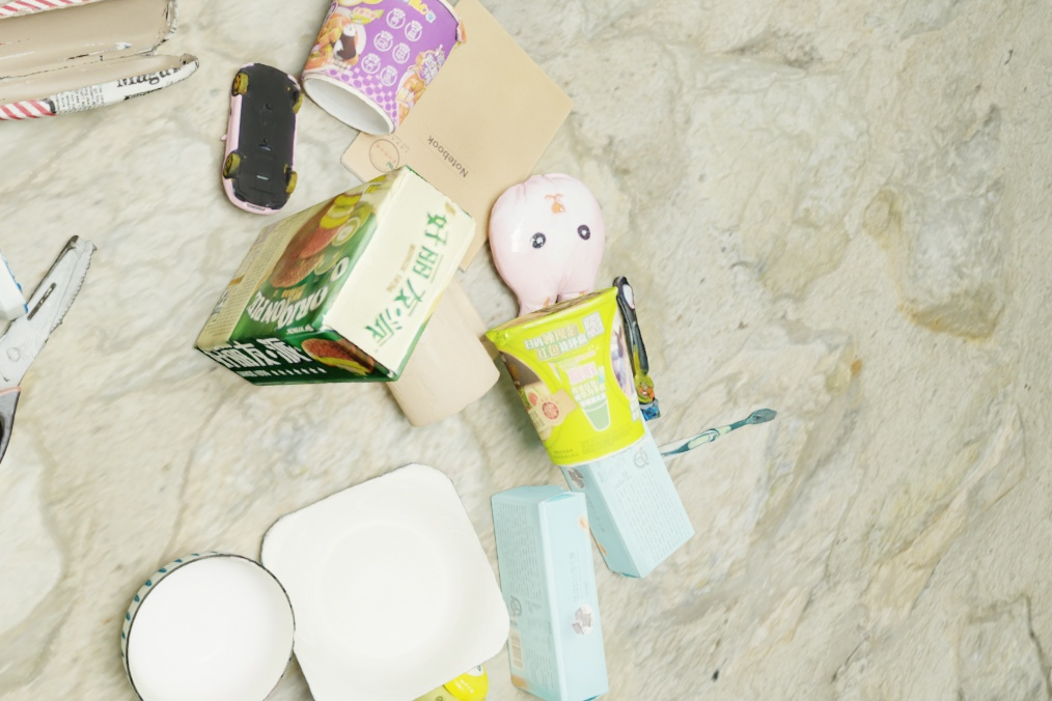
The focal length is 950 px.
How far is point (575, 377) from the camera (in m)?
0.714
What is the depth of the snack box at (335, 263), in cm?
63.5
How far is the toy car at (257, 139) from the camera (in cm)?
73.0
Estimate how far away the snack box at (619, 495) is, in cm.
86.6
